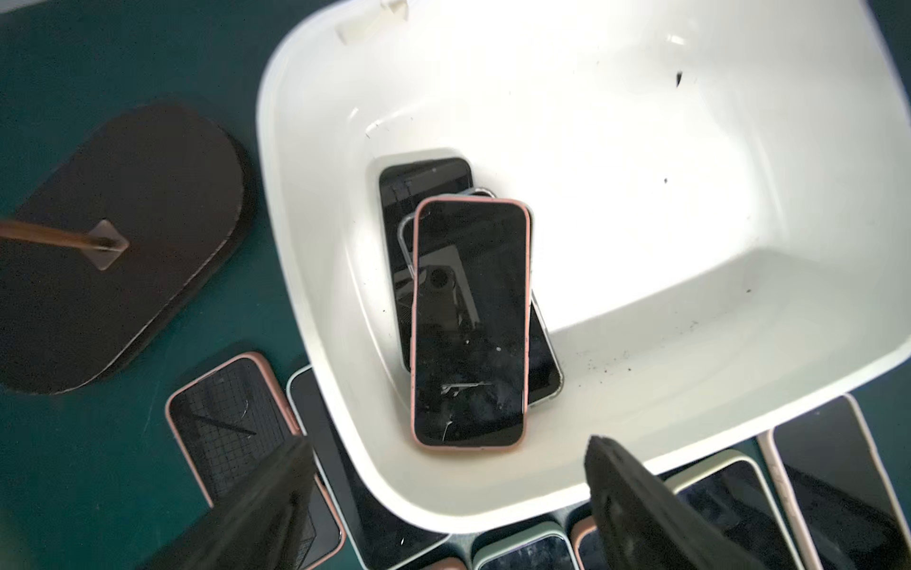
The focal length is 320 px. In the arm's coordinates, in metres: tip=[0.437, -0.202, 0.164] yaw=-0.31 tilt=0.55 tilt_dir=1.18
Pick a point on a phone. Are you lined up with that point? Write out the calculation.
Phone: pixel (469, 359)
Going straight down, the gripper lands at: (443, 376)
Offset right in the image ≈ 0.017 m
Offset up in the image ≈ 0.010 m
Image right, in the arm's axes = (cos(yaw), sin(yaw)) = (cos(-0.31), sin(-0.31)) = (0.952, -0.305)
Image up, in the arm's axes = (-sin(yaw), cos(yaw)) = (0.305, 0.952)
Move = offset right * image right + offset up * image up = 0.017 * (0.952, -0.305) + 0.010 * (0.305, 0.952) = (0.019, 0.004) m
Goal = tip + move = (0.437, -0.202) + (0.019, 0.004) = (0.456, -0.198) m
Length of the move = sqrt(0.019^2 + 0.004^2) = 0.019 m
Lined up (within 0.02 m)? 0.019 < 0.02, so yes
